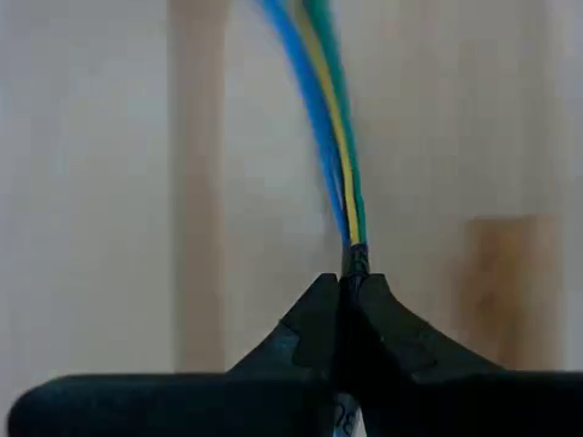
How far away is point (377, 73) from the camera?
144mm

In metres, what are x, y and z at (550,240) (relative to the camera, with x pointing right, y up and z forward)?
(0.107, -0.009, 0.157)

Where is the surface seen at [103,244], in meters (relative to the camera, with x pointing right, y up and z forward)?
(-0.062, -0.009, 0.131)

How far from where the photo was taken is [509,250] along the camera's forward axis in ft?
0.506

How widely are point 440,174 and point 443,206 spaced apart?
0.50 inches

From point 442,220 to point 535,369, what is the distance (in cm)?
7.6

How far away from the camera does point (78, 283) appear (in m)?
0.130

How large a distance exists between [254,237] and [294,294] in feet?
0.083

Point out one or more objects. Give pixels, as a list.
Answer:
- cables (332,121)

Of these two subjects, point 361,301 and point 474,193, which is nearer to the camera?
point 361,301

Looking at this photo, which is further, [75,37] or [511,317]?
[511,317]

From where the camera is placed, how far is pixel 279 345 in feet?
0.216

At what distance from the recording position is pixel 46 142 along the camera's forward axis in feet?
0.418

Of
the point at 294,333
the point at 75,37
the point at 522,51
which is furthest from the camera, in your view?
the point at 522,51

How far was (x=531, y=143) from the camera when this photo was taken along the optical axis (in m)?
0.154

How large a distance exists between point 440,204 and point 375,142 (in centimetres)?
3.5

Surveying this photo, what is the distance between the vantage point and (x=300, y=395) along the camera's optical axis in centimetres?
3.5

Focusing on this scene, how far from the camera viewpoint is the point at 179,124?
0.438 ft
